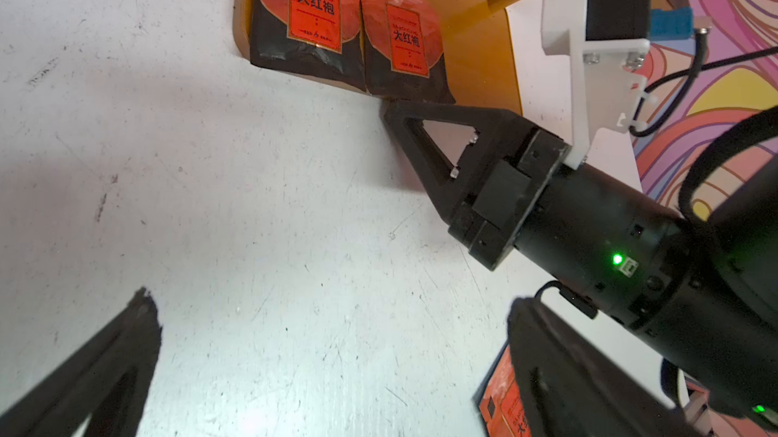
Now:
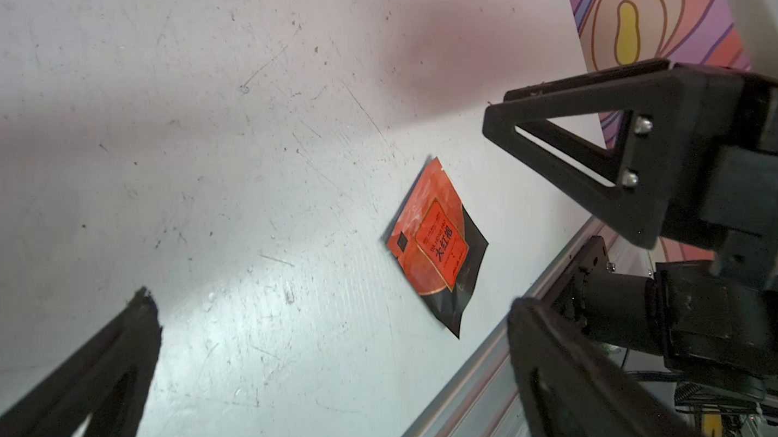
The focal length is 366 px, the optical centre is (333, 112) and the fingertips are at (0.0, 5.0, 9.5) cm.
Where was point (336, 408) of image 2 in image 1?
out of view
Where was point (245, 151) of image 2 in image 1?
[387, 289]
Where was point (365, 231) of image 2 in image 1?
[461, 387]
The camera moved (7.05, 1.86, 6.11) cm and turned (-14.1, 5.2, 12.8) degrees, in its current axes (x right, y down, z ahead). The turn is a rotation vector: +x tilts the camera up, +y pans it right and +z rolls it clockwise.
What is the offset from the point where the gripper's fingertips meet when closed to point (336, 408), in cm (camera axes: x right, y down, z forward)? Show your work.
Match in image 1: out of view, so can't triangulate
Depth ≈ 18.8 cm
Right of the camera ≈ 0.2 cm
Down from the camera ≈ 14.3 cm
Offset = (right, down, depth) - fingertips = (0.2, 14.3, 18.8) - (0.0, 5.0, 9.5) = (0.2, 9.3, 9.3) cm
Between the fingers? no
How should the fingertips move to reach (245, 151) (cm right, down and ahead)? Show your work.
Match in image 1: (387, 289)
Lens distortion: small
With the camera's turn undone = (387, 289) rotated by (14.1, -5.2, -12.8) degrees = (376, 176)
Disparity in x = 376 - 245 = 131 px
Pixels from centre = 376 - 333 = 43 px
Depth = (focal length × move right - pixels from centre × move ahead) / disparity = (366 × 7.05 - 43 × 6.11) / 131 = (2580.3 - 262.73) / 131 = 2317.57 / 131 = 17.7 cm
Right of the camera = (x - centre x) × depth / focal length = (245 - 333) × 17.7 / 366 = -4.3 cm
Down from the camera = (y - centre y) × depth / focal length = (151 - 112) × 17.7 / 366 = 1.9 cm
Offset = (right, down, depth) - fingertips = (-4.3, 1.9, 17.7) - (0.0, 5.0, 9.5) = (-4.3, -3.1, 8.2) cm
Between the fingers? no
